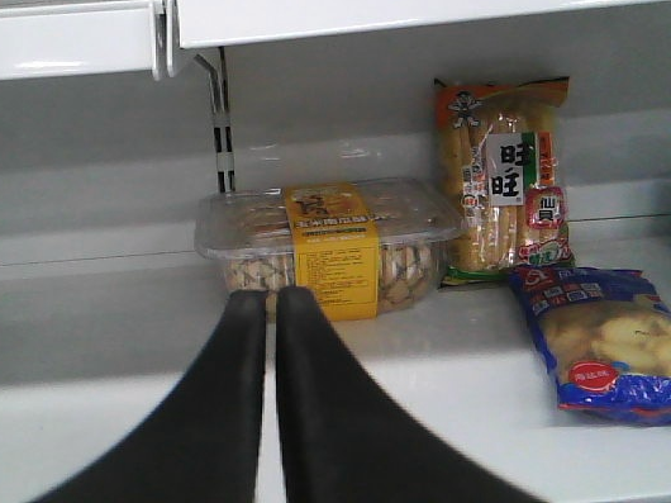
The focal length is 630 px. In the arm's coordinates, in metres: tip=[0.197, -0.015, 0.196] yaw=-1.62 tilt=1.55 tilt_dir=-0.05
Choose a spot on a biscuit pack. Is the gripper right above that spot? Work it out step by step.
Biscuit pack: pixel (329, 251)
Where the gripper would land: below the picture
Error right in the picture ≈ 0.045 m
Error up in the picture ≈ 0.375 m
Picture right, in the arm's axes = (cos(yaw), sin(yaw)) = (cos(-1.62), sin(-1.62)) = (-0.049, -0.999)
Picture up, in the arm's axes = (-sin(yaw), cos(yaw)) = (0.999, -0.049)
Move = error right × picture right + error up × picture up = 0.045 × (-0.049, -0.999) + 0.375 × (0.999, -0.049) = (0.372, -0.063) m
Target = tip + move = (0.197, -0.015) + (0.372, -0.063) = (0.569, -0.078) m
Length of the move = √(0.372² + (-0.063)²) = 0.377 m
Lined up (within 0.02 m)? 0.377 ≥ 0.02, so no
